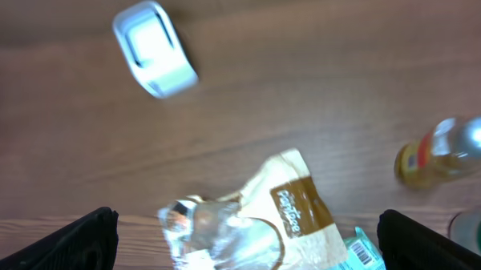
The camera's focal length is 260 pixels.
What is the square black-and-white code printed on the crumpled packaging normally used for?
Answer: It is normally scanned with a phone or reader to open a link or get information.
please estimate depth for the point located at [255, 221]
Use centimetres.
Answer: Around 33.5 cm.
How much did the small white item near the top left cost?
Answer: I can't tell its price from the photo.
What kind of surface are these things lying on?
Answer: A brown, wood-like surface
